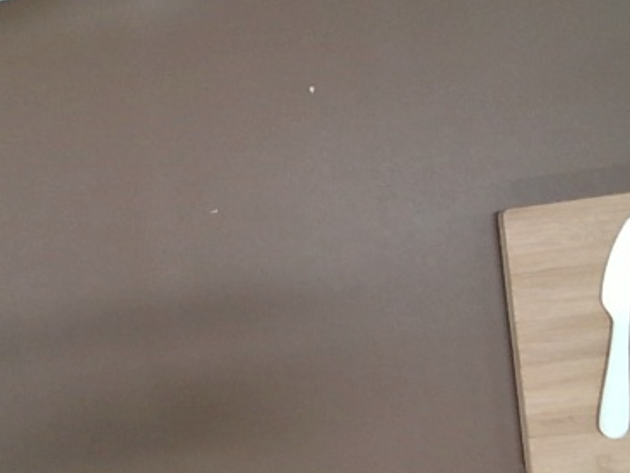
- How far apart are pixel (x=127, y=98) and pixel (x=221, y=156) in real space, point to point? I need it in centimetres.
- 9.3 centimetres.
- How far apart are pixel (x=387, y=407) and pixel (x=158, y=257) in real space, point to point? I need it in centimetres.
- 22.8 centimetres.
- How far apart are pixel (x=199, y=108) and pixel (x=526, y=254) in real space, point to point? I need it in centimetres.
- 28.9 centimetres.
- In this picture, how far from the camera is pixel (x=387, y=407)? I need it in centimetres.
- 54.6 centimetres.
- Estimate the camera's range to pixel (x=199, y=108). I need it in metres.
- 0.554 metres.
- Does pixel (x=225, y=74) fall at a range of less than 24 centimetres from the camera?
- No.
